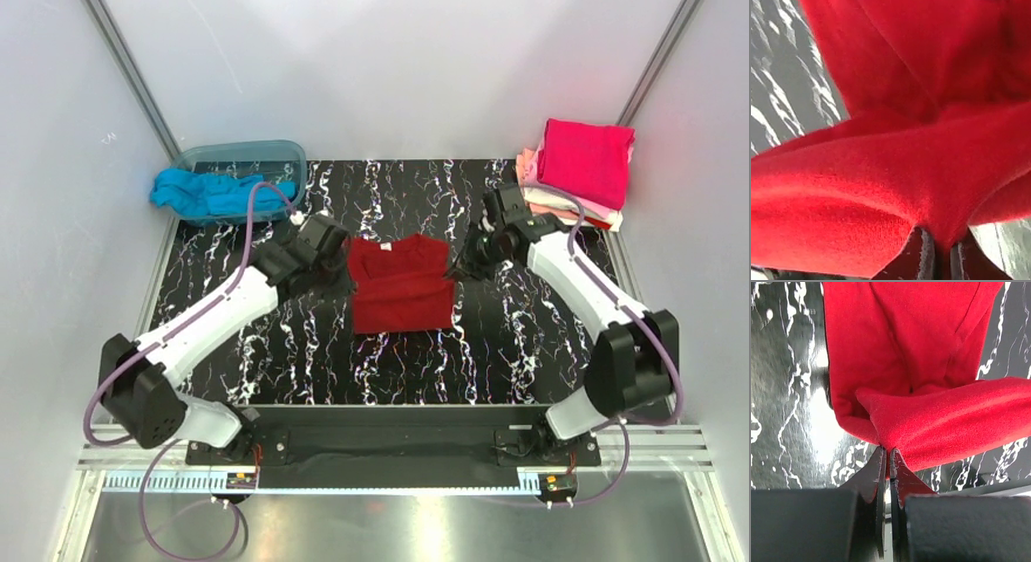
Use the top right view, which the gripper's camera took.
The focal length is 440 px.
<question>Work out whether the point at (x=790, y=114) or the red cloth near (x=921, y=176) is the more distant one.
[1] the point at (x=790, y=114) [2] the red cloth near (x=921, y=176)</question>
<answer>[1]</answer>
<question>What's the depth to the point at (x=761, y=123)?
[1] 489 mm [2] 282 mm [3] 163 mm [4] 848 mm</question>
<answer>[1]</answer>
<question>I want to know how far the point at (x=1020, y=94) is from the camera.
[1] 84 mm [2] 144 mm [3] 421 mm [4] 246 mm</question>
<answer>[4]</answer>
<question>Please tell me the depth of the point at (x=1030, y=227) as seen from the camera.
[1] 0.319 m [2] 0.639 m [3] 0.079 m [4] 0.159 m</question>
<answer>[1]</answer>
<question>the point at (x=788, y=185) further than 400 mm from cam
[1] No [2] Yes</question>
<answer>[1]</answer>
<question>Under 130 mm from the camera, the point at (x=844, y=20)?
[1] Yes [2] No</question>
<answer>[2]</answer>
